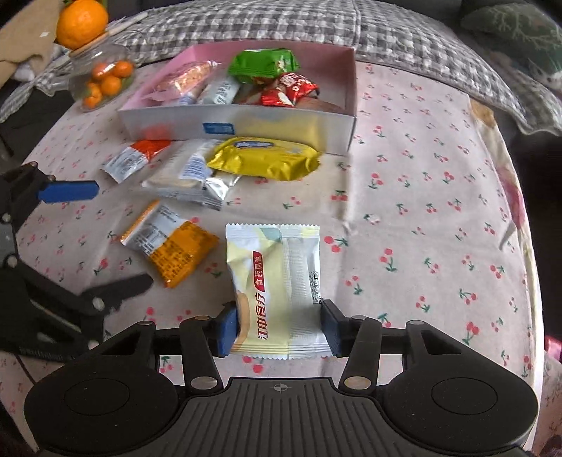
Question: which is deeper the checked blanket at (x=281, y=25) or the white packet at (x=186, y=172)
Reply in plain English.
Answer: My answer is the checked blanket.

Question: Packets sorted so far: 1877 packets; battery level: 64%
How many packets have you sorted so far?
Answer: 1877 packets

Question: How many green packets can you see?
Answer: There is one green packet.

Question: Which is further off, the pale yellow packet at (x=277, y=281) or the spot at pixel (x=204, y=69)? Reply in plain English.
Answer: The spot at pixel (x=204, y=69) is further away.

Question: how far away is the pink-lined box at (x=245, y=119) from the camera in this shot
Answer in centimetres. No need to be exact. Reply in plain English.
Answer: It's 21 cm away.

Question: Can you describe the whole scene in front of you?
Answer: A table covered with a floral cloth holds an open box of wrapped packets, with more packets lying in front of it. A silvery-white packet sits between my black gripper fingers, and a clear container of small orange fruits stands at the upper left. A checked fabric lies beyond the table.

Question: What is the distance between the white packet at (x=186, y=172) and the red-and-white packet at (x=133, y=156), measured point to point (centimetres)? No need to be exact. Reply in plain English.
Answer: Close to 12 cm.

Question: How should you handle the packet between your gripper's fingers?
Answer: Grip it gently so the wrapper doesn't crush or tear.

